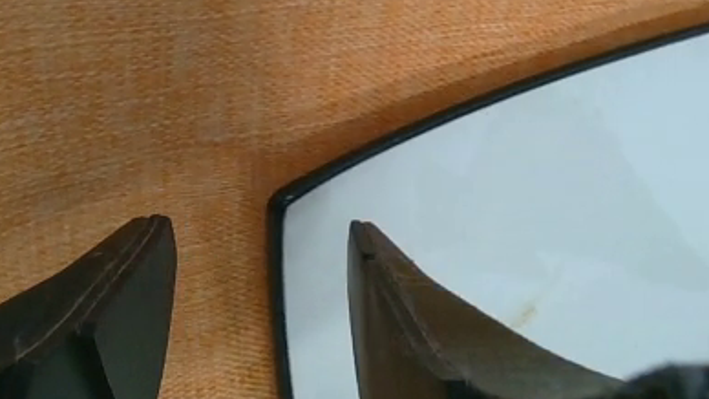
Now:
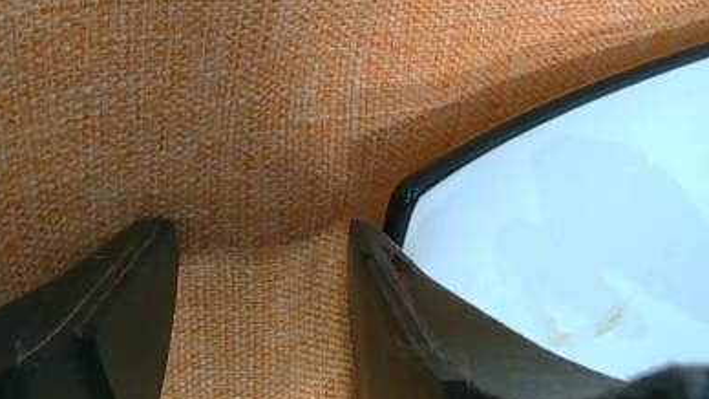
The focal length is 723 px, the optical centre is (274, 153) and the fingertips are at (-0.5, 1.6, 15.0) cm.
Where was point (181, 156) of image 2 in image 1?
[106, 175]
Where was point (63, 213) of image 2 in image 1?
[4, 227]
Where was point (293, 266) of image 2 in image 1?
[209, 262]
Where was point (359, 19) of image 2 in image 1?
[250, 53]
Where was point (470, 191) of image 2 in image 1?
[375, 185]
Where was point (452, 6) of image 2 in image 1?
[333, 39]
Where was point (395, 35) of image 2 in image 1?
[285, 65]
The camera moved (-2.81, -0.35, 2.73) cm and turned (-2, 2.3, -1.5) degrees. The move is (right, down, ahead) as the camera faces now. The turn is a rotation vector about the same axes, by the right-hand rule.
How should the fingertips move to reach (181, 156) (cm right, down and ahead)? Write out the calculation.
In image 1: (106, 175)
Lens distortion: small
With the camera's turn undone = (106, 175) rotated by (2, -2.3, 1.5) degrees = (75, 145)
Disparity in x = 75 − 181 = -106 px
Pixels from centre = 75 − 274 = -199 px
Depth = (focal length × move right − pixels from centre × move ahead) / disparity = (723 × (-2.81) − (-199) × 2.73) / (-106) = (-2031.63 − (-543.27)) / (-106) = -1488.36 / (-106) = 14.0 cm
Right of the camera = (x − centre x) × depth / focal length = (181 − 274) × 14.0 / 723 = -1.8 cm
Down from the camera = (y − centre y) × depth / focal length = (156 − 153) × 14.0 / 723 = 0.1 cm
Offset = (right, down, depth) − fingertips = (-1.8, 0.1, 14.0) − (-0.5, 1.6, 15.0) = (-1.3, -1.5, -1.0) cm
Between the fingers? maybe
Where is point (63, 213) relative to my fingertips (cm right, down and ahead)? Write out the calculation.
In image 1: (4, 227)
Lens distortion: small
With the camera's turn undone = (4, 227) rotated by (2, -2.3, 1.5) degrees = (-30, 195)
Disparity in x = -30 − 63 = -93 px
Pixels from centre = -30 − 274 = -304 px
Depth = (focal length × move right − pixels from centre × move ahead) / disparity = (723 × (-2.81) − (-304) × 2.73) / (-93) = (-2031.63 − (-829.92)) / (-93) = -1201.71 / (-93) = 12.9 cm
Right of the camera = (x − centre x) × depth / focal length = (63 − 274) × 12.9 / 723 = -3.8 cm
Down from the camera = (y − centre y) × depth / focal length = (213 − 153) × 12.9 / 723 = 1.1 cm
Offset = (right, down, depth) − fingertips = (-3.8, 1.1, 12.9) − (-0.5, 1.6, 15.0) = (-3.3, -0.5, -2.1) cm
Between the fingers? no
